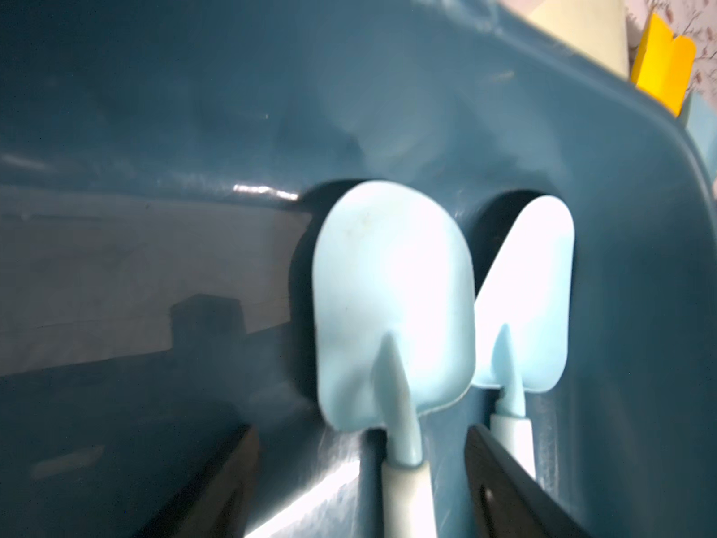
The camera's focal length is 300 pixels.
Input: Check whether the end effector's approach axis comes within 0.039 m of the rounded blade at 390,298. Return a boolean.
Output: True
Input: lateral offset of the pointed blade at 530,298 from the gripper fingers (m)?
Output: Right: 0.087 m
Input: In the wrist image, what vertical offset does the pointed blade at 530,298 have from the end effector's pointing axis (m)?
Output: Up: 0.006 m
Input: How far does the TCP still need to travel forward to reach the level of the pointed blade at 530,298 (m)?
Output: 0.067 m
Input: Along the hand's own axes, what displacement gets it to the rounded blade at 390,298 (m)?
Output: Right: 0.012 m, up: 0.023 m and forward: 0.040 m
